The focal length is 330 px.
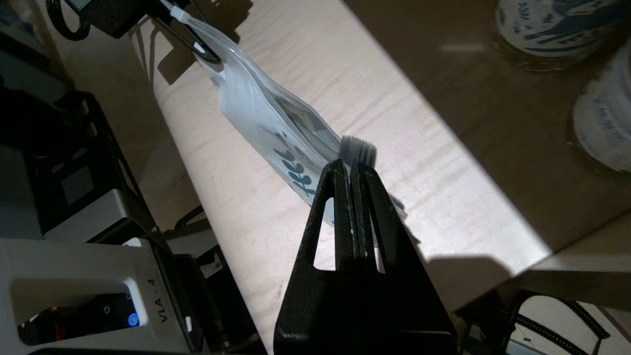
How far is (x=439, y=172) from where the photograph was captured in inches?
9.20

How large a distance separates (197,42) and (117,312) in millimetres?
409

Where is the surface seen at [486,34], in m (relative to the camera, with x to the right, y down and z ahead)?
(0.129, -0.108, 0.249)

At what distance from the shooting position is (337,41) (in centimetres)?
28.7

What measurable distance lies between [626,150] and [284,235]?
210 mm

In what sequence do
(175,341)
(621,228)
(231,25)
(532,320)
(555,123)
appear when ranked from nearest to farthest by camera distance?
(621,228), (555,123), (231,25), (175,341), (532,320)

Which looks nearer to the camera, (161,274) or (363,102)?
(363,102)

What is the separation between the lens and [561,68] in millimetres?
220

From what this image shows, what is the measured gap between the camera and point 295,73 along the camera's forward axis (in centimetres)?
29.1

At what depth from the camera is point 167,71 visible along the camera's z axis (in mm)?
338

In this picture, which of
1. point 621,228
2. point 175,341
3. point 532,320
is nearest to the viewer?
point 621,228

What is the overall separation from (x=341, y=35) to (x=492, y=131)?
14.6 centimetres

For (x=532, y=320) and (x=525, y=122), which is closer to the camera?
(x=525, y=122)

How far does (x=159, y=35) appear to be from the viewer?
1.161 feet

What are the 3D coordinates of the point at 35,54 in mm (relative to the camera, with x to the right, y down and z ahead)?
(-1228, -539, 1469)

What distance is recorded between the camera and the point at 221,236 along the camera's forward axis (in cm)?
27.7

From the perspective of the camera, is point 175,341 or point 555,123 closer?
point 555,123

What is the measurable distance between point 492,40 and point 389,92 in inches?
3.29

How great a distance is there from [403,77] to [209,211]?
194 mm

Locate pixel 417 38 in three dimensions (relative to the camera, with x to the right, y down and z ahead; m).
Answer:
(0.082, -0.111, 0.265)

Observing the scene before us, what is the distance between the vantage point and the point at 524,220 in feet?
0.691

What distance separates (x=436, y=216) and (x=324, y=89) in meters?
0.135

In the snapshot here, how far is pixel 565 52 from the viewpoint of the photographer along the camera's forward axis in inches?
7.96
